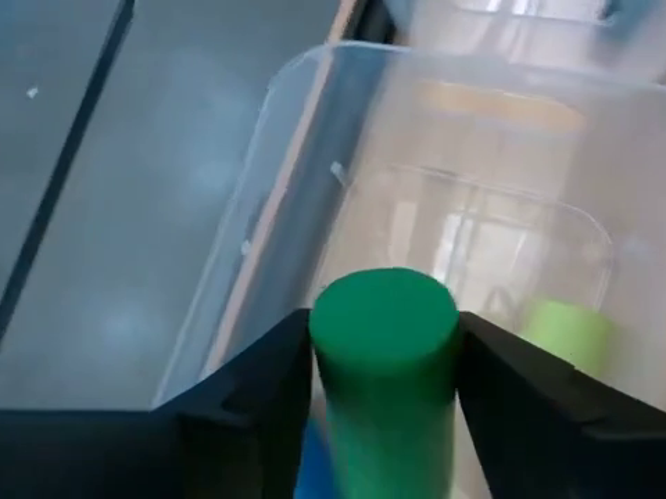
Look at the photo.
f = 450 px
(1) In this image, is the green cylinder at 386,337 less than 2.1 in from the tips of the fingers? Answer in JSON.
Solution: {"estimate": true}
